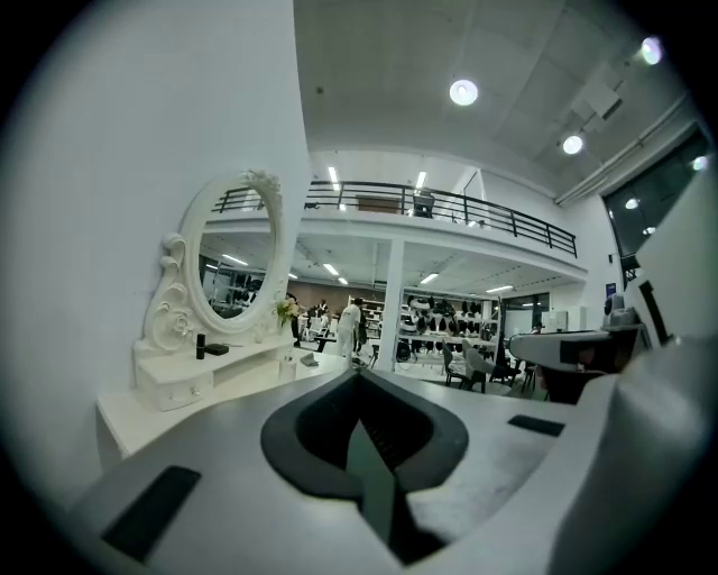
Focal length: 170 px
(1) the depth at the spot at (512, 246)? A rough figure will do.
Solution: roughly 2.6 metres
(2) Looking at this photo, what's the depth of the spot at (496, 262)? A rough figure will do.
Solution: roughly 3.0 metres
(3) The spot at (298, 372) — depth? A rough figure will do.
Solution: roughly 0.7 metres
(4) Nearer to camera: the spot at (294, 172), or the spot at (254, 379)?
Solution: the spot at (254, 379)
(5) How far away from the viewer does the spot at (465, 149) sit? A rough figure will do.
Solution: roughly 2.9 metres
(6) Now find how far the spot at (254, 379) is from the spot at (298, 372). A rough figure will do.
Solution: roughly 0.2 metres
